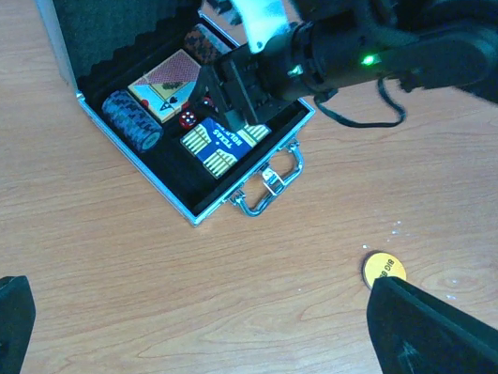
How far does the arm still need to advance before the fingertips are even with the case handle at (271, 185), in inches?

12.4 inches

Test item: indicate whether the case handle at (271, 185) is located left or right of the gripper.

right

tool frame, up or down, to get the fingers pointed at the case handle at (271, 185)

down

